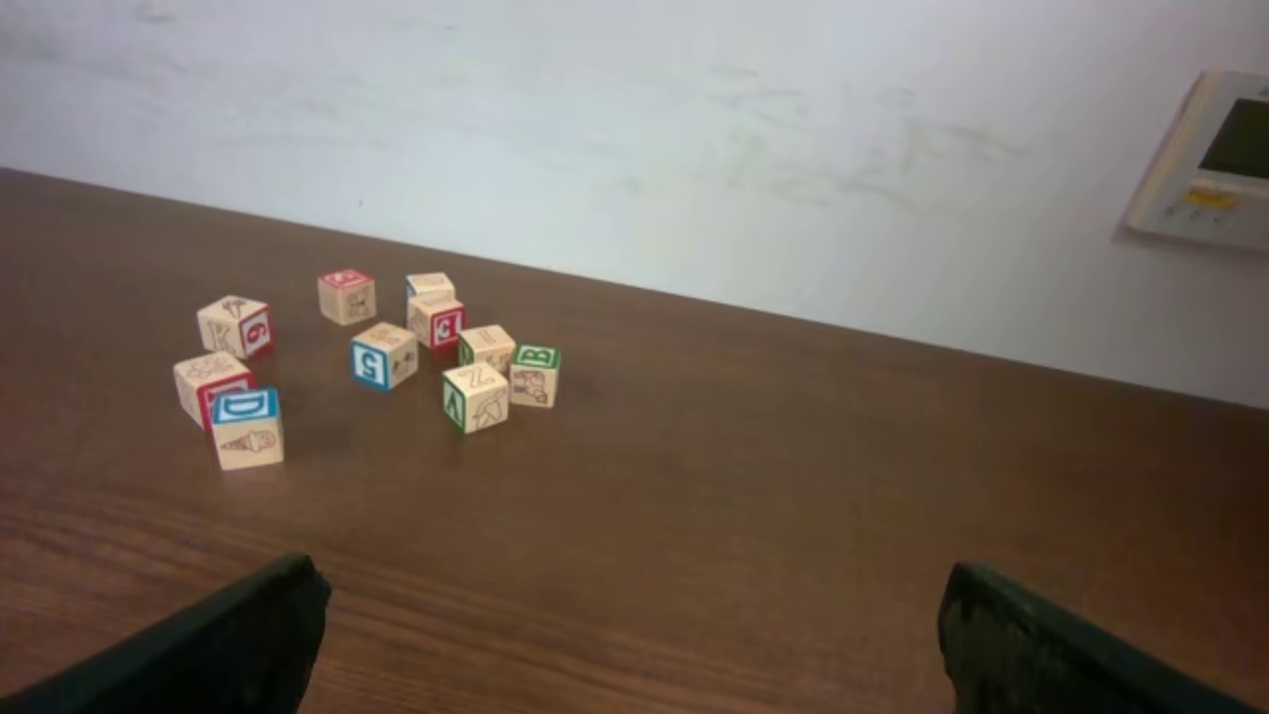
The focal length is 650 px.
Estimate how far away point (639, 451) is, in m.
0.407
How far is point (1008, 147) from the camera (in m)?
0.525
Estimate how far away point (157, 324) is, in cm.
45.4
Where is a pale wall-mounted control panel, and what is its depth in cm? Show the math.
Position in the image: (1200, 159)
Endpoints: (1194, 84), (1194, 240)
Apparent size = 240 − 84 = 156 px
True size ≈ 12.4 cm
Depth = focal length × true size ÷ apparent size = 650 × 12.4 ÷ 156 = 51.7 cm
